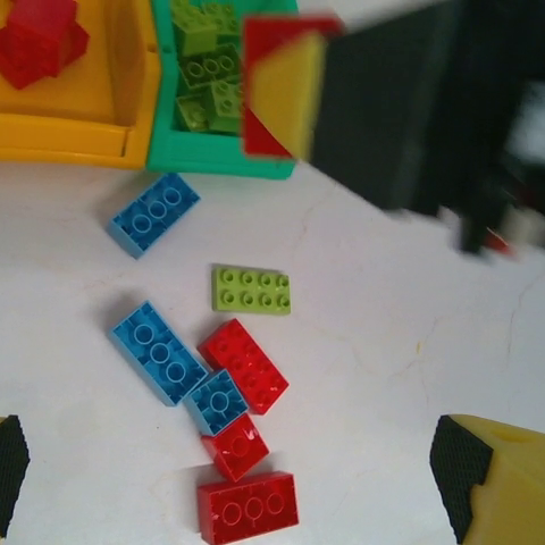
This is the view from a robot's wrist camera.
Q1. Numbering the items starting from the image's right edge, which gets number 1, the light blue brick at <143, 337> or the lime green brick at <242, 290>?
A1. the lime green brick

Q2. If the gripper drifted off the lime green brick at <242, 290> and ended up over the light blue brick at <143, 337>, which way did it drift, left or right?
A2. left

